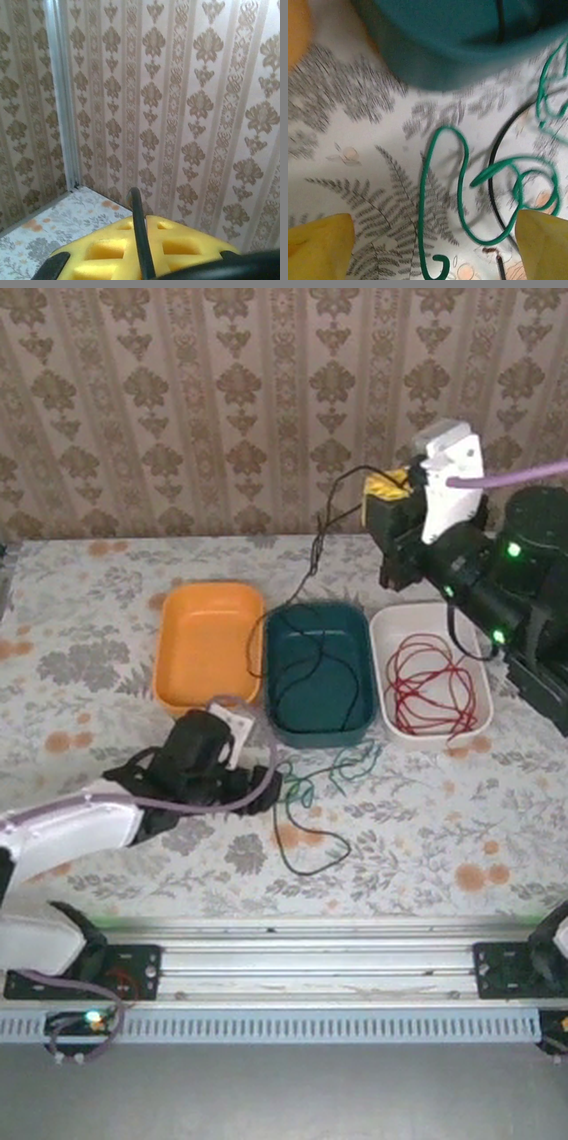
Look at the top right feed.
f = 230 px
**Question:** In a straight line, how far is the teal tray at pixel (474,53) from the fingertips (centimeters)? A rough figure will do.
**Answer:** The teal tray at pixel (474,53) is 7 cm away.

